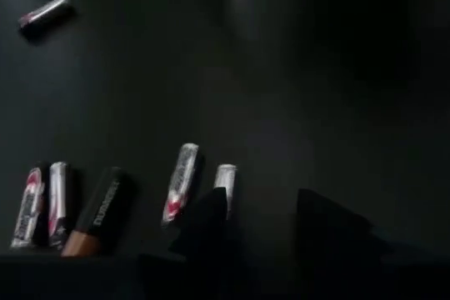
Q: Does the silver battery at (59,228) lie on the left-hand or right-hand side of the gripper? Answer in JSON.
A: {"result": "left"}
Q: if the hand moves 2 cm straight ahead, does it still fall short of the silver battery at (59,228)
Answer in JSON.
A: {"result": false}
